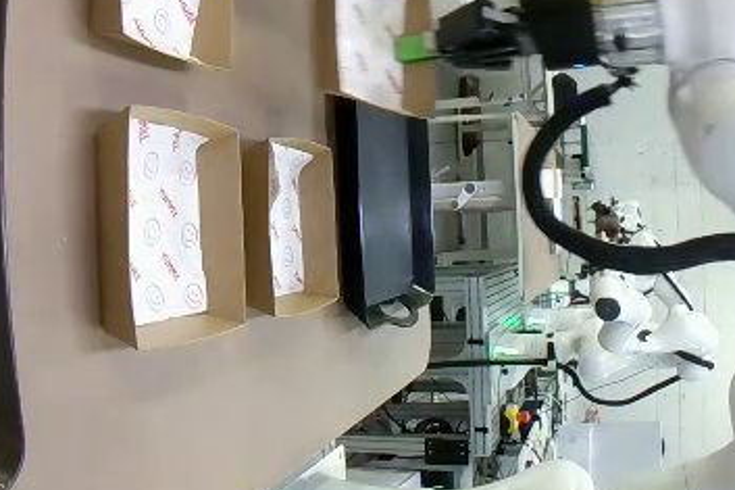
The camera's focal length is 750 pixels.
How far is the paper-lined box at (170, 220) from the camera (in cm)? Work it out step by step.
Actual span: about 15.9 cm
Endpoints: (166, 110), (175, 345)
Apparent span = sqrt((175 - 166)^2 + (345 - 110)^2) = 235 px
Distance = focal length * actual span / apparent span = 750 * 15.9 / 235 = 50.7 cm
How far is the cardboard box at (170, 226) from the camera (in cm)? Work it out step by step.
Actual span: about 15.9 cm
Endpoints: (166, 110), (175, 345)
Apparent span = sqrt((175 - 166)^2 + (345 - 110)^2) = 235 px
Distance = focal length * actual span / apparent span = 750 * 15.9 / 235 = 50.7 cm
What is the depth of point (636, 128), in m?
4.651
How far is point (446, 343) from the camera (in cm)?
254.3
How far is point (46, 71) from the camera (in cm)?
38.1
